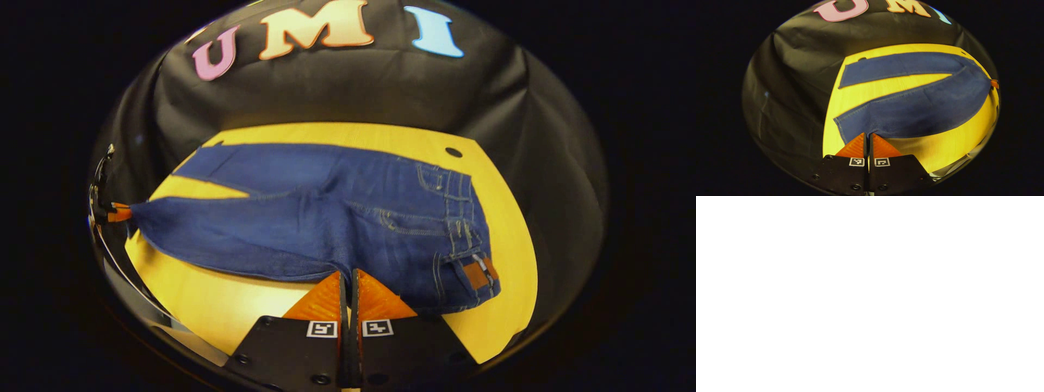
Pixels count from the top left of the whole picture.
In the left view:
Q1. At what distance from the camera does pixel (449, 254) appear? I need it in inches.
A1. I'd say 8.8 inches.

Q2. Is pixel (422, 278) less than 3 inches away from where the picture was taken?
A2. no

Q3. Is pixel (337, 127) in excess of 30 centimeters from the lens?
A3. yes

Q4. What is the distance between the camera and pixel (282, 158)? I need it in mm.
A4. It's 391 millimeters away.

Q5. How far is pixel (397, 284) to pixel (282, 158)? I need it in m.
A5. Best guess: 0.378 meters.

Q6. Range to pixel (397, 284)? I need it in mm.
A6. The depth is 194 millimeters.

